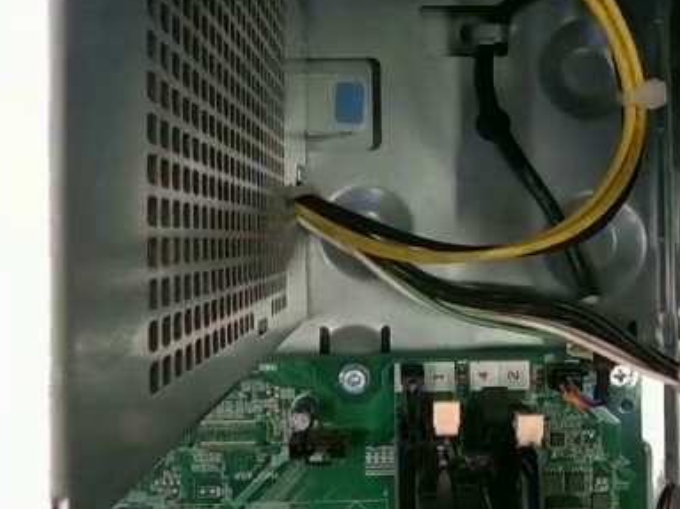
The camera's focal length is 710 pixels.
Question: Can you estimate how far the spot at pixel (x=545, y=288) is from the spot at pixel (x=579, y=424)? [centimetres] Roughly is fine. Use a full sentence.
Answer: The estimated distance from the spot at pixel (x=545, y=288) to the spot at pixel (x=579, y=424) is 4 cm.

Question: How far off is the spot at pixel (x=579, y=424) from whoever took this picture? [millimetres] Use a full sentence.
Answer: The spot at pixel (x=579, y=424) has a depth from the camera of 189 mm.

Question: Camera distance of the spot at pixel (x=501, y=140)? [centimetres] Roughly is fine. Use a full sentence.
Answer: The depth of the spot at pixel (x=501, y=140) is 20 cm.

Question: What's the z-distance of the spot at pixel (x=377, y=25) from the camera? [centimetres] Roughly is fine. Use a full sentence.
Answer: The estimated depth of the spot at pixel (x=377, y=25) from the camera is 20 cm.

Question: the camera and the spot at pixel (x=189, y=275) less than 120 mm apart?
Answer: yep

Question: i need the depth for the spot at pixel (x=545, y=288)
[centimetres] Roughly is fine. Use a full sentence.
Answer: The spot at pixel (x=545, y=288) sits 20 cm from the camera.

